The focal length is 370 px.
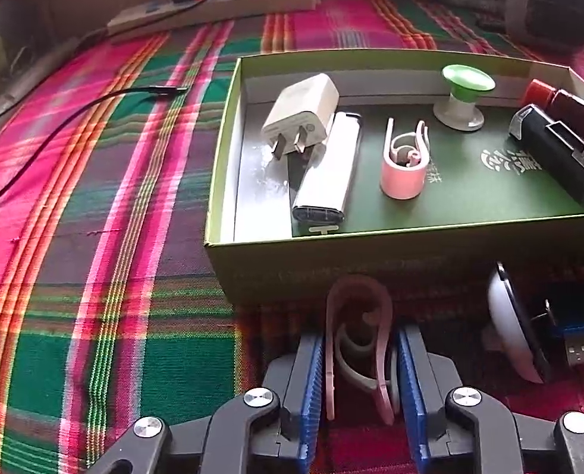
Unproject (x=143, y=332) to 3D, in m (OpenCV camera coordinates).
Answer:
(-0.061, 0.038, 0.137)

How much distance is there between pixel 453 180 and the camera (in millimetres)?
173

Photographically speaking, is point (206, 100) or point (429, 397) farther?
point (206, 100)

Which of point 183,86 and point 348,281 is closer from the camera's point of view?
point 348,281

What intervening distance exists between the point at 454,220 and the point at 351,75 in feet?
0.384

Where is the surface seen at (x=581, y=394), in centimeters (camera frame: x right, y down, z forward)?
(10.9, 6.4, 10.0)

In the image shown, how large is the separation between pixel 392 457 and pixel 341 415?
0.023 meters

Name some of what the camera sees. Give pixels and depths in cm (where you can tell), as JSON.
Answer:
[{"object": "power strip", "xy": [215, 5], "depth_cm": 35.7}, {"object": "green-topped spool", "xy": [462, 95], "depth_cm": 18.7}, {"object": "red cylinder", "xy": [566, 105], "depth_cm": 17.4}, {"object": "loose cable", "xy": [34, 155]}, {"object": "white charger", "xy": [298, 114], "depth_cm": 17.1}, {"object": "pink clip", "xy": [358, 334], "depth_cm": 12.7}]

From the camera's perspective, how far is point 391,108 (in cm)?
21.7

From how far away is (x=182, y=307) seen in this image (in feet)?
0.469

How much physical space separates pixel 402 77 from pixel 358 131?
2.52 inches

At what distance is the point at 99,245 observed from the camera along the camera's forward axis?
168 mm

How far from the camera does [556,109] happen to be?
17.9 cm

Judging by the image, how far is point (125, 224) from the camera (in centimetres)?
17.5

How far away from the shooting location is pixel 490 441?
0.057 metres

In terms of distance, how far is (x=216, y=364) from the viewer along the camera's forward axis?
127 mm

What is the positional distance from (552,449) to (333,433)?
0.071 metres

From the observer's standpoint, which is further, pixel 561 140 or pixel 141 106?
pixel 141 106
